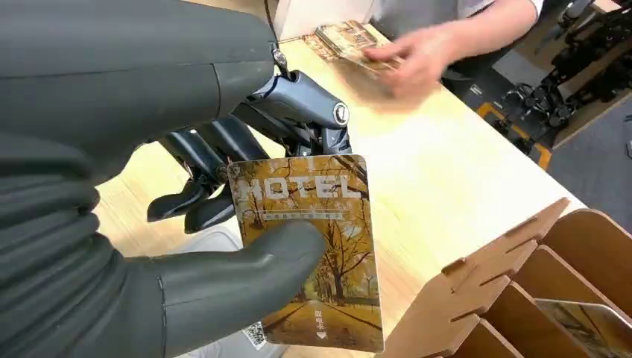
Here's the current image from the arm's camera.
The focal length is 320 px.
Query: 900 mm — is the point at (x=398, y=57) closer than that to the camera?
Result: Yes.
Query: How far does the point at (x=398, y=57) sit from the point at (x=396, y=99)?
Result: 53 mm.
Query: Is distance camera to the point at (x=396, y=99) smaller than 300 mm?
Result: No.
